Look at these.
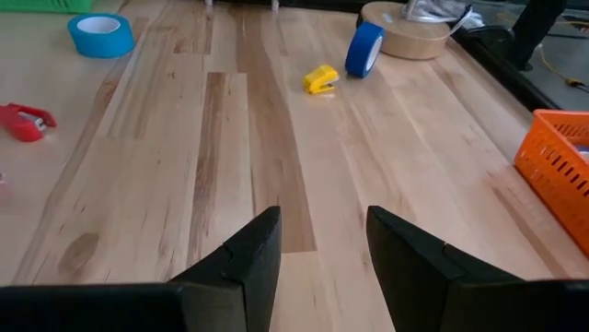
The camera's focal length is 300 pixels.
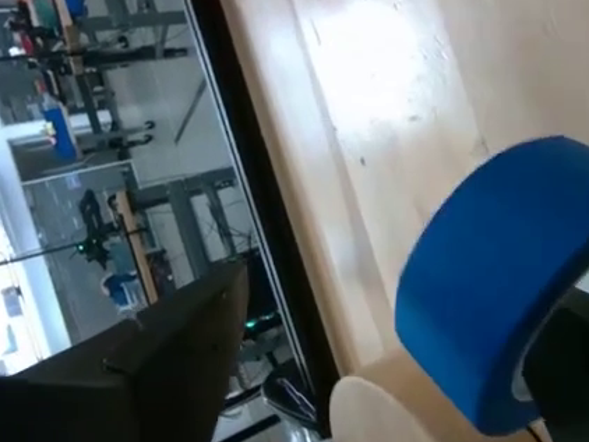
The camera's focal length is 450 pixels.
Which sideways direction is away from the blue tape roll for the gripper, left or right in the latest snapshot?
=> left
